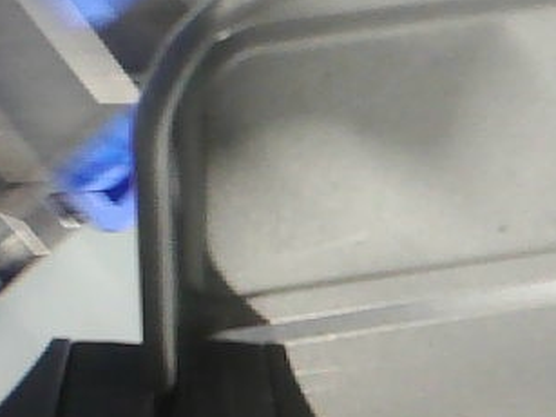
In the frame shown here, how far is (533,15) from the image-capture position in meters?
0.13

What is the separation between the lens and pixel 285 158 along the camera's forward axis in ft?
0.40

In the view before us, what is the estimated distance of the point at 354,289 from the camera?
134 millimetres

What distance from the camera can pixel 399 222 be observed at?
132 mm

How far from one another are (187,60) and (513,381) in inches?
3.22

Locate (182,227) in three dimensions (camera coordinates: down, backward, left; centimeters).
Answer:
(0.3, -12.2, 1.3)

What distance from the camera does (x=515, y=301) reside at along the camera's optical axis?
14.7 centimetres

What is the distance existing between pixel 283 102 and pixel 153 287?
0.098 ft

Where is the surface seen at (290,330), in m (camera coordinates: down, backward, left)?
(0.018, -0.134, -0.002)

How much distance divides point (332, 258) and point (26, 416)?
0.178 feet

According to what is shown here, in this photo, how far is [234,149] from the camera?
4.68 inches

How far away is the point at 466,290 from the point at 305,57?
4.7cm

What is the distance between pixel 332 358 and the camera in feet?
0.46

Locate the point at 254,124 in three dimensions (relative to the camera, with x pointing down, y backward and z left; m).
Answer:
(-0.011, -0.119, 0.003)

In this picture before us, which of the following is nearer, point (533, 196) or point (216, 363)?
point (216, 363)

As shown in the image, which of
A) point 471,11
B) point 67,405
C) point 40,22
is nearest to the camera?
point 67,405

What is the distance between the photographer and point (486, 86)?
0.13 metres

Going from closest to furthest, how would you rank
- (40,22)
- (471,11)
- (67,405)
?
(67,405) < (471,11) < (40,22)

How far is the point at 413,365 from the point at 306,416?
5.2 cm

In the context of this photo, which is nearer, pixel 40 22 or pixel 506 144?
pixel 506 144

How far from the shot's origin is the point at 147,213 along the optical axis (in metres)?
0.12

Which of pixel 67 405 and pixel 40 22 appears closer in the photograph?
pixel 67 405

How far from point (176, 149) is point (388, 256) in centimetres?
3.7
